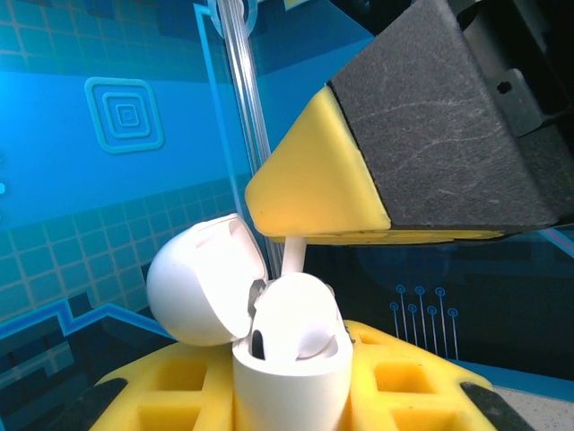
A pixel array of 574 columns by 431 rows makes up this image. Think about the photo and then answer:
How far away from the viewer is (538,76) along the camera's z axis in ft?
0.270

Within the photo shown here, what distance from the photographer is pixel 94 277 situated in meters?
0.503

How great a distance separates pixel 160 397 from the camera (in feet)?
0.182

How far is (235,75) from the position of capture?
737mm

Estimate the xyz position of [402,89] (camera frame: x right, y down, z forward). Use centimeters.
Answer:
(2.4, -2.6, 7.3)

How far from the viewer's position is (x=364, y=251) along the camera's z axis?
2.323 feet

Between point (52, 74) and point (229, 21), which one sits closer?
point (52, 74)

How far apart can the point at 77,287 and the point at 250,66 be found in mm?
534

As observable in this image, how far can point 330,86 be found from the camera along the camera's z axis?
7.6 centimetres

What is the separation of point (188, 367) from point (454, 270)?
638mm

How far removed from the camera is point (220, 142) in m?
0.714

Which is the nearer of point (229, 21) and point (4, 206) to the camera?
point (4, 206)

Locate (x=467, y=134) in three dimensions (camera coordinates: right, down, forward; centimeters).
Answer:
(3.7, -1.6, 7.1)

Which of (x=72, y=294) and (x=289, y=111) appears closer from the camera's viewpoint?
(x=72, y=294)

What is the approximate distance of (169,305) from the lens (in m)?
0.054

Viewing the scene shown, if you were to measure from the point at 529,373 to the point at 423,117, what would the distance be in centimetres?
69.8

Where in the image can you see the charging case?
(291, 382)

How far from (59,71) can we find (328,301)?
1.869 ft
